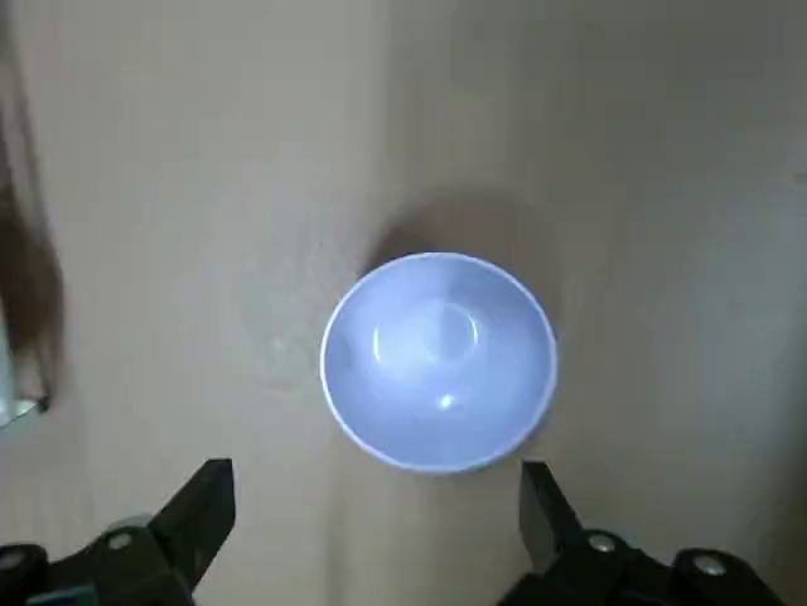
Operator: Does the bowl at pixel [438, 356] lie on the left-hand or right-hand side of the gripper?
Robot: right
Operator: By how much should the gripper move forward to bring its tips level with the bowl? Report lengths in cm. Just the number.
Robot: 17.2
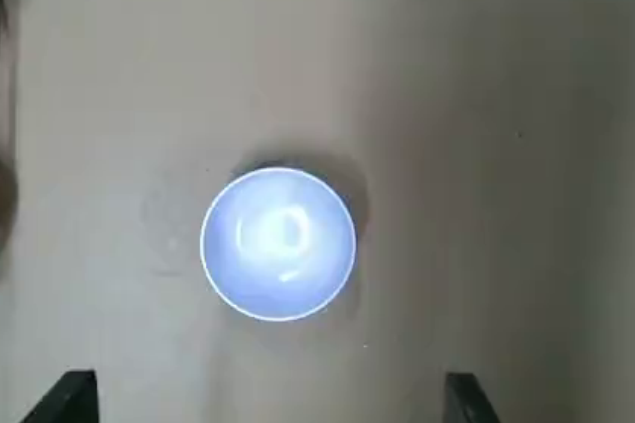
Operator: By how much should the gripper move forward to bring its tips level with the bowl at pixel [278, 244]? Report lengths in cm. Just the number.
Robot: 40.7
